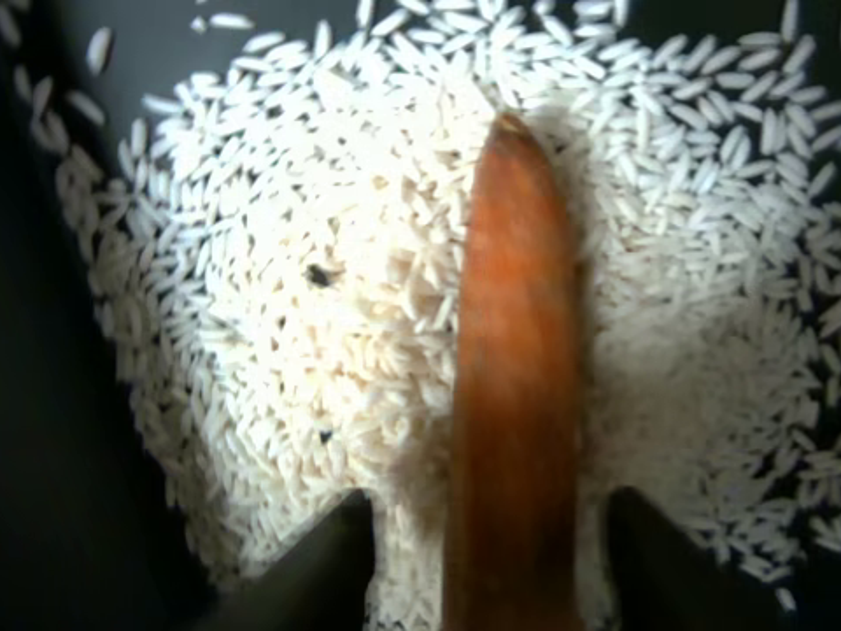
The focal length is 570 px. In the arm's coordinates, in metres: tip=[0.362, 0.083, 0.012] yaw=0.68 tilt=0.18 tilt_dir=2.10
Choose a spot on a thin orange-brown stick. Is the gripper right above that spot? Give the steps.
Thin orange-brown stick: at (519, 386)
Where the gripper would land: (480, 517)
Error right in the picture ≈ 0.006 m
Error up in the picture ≈ 0.025 m
Picture right, in the arm's axes = (cos(yaw), sin(yaw)) = (cos(0.68), sin(0.68)) = (0.778, 0.629)
Picture up, in the arm's axes = (-sin(yaw), cos(yaw)) = (-0.629, 0.778)
Move = error right × picture right + error up × picture up = 0.006 × (0.778, 0.629) + 0.025 × (-0.629, 0.778) = (-0.011, 0.023) m
Target = tip + move = (0.362, 0.083) + (-0.011, 0.023) = (0.351, 0.106) m
Distance to move = √((-0.011)² + 0.023²) = 0.025 m
Lined up (within 0.02 m)? 0.025 ≥ 0.02, so no
